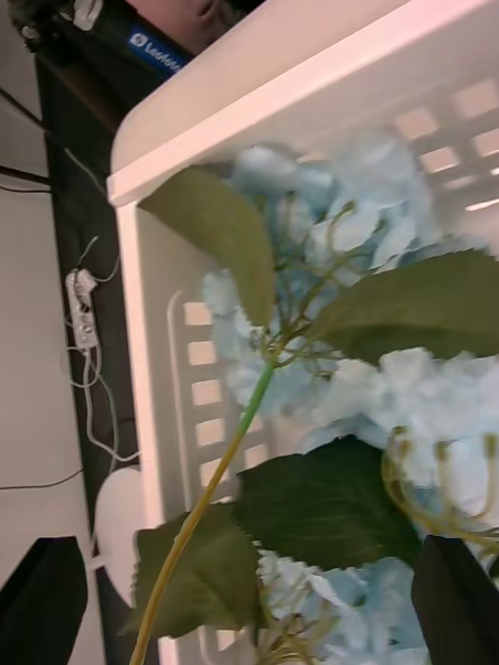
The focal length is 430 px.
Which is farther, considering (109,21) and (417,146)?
(109,21)

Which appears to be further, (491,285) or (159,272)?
(159,272)

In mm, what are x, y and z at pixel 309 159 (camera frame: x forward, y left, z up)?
(221, -31, 89)

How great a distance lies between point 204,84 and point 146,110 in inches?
3.19

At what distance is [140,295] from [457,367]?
177mm

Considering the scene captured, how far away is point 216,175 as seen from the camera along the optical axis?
0.236 metres

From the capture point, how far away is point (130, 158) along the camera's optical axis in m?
0.445

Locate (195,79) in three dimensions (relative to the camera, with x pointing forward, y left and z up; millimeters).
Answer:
(382, 47, 224)

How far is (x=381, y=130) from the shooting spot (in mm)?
204

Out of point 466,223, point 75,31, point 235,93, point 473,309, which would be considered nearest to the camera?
point 473,309

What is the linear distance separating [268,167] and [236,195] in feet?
0.073

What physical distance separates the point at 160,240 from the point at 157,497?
15.6 centimetres

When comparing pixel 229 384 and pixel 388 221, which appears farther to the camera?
pixel 229 384

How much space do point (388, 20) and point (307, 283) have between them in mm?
118

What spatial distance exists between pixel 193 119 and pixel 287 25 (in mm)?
109

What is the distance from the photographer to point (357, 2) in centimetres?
28.6

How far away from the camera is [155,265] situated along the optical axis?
0.266 meters

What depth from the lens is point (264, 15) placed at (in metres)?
0.334

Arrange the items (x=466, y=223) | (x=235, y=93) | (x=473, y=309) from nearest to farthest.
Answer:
1. (x=473, y=309)
2. (x=466, y=223)
3. (x=235, y=93)

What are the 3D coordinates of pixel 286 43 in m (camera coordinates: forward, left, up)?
(0.322, -0.028, 0.217)

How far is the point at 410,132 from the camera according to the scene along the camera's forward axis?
208 millimetres

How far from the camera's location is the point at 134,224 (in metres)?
0.261

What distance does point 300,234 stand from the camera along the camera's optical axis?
0.226m
